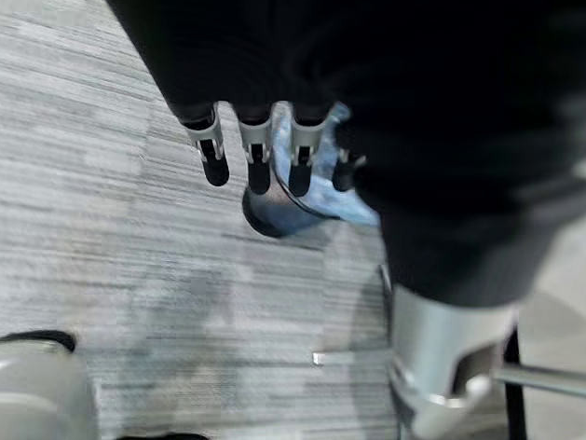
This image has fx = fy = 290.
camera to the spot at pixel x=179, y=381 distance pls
54 centimetres
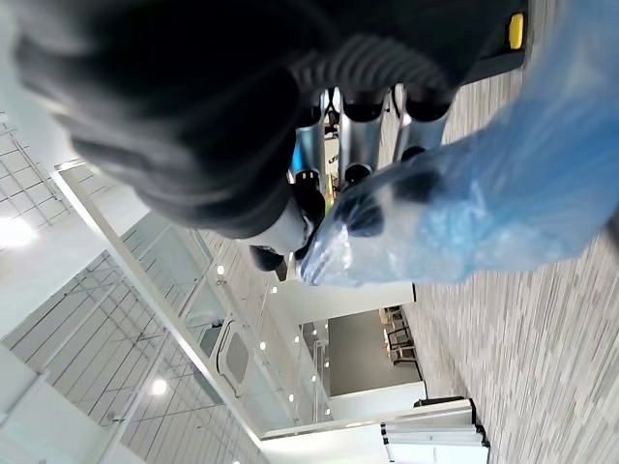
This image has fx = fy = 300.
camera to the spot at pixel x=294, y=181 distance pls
12 centimetres
